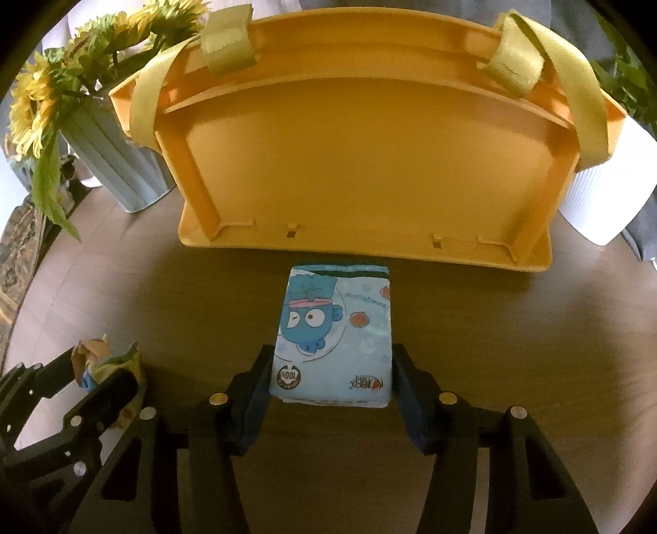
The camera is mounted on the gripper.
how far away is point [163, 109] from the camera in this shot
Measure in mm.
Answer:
Point [163, 109] sits 78 mm from the camera.
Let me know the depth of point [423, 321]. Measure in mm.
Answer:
Measured from the camera, point [423, 321] is 133 mm away.
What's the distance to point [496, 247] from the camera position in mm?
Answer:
The distance between the camera and point [496, 247] comes out to 139 mm.
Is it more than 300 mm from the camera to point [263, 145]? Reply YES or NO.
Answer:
NO
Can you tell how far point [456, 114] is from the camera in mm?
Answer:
Seen from the camera, point [456, 114] lies at a depth of 78 mm.
